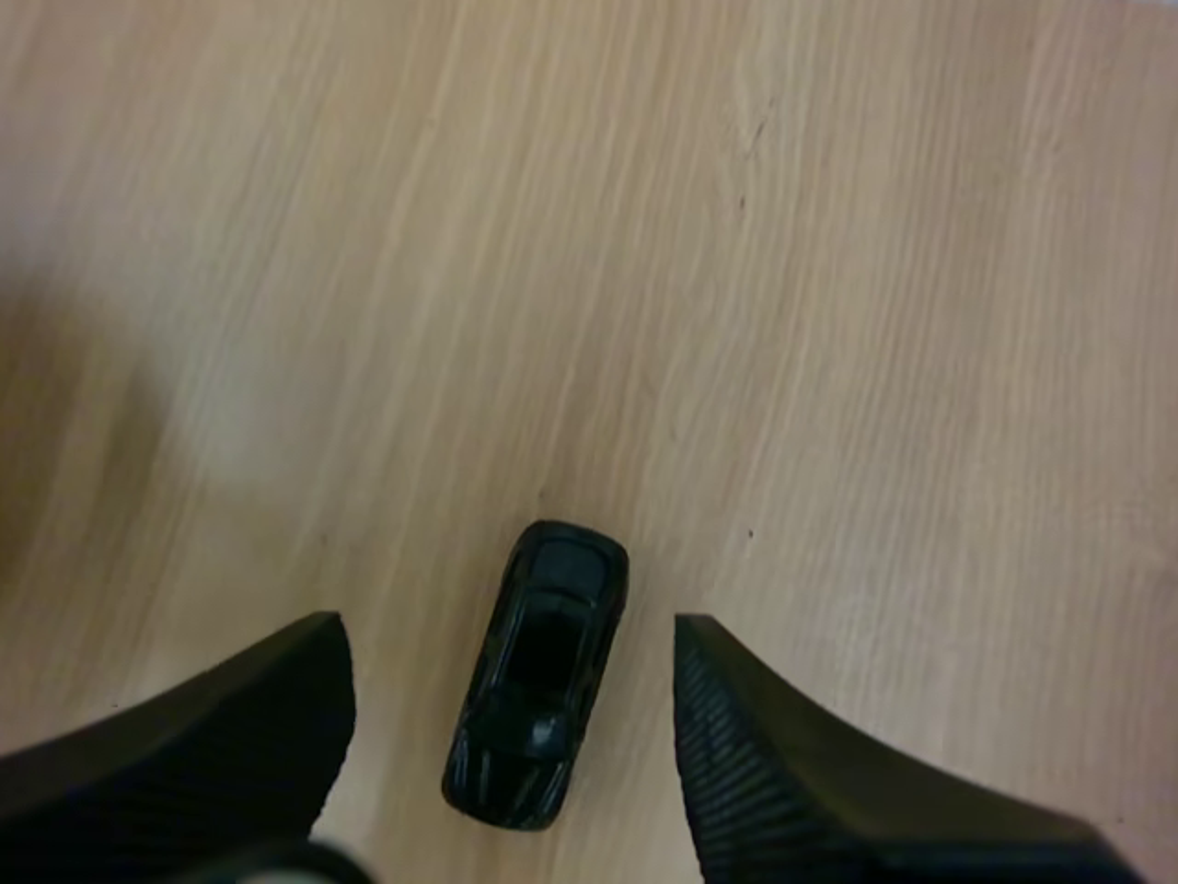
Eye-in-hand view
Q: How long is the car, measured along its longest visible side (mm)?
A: Approximately 67 millimetres.
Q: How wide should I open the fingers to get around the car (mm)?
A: Approximately 27 millimetres.
